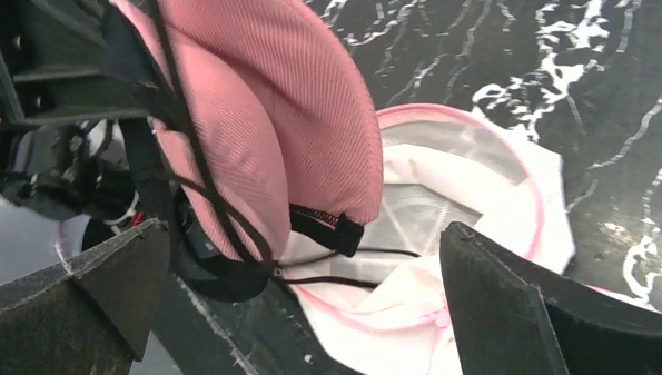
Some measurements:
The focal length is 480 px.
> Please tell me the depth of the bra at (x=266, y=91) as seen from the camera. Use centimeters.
19.9cm
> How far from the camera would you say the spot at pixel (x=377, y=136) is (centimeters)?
20.2cm
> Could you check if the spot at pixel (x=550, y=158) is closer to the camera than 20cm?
no
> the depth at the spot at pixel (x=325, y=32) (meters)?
0.177m
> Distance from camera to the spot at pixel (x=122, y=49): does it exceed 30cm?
no
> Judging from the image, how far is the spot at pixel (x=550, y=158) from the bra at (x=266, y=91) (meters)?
0.177m
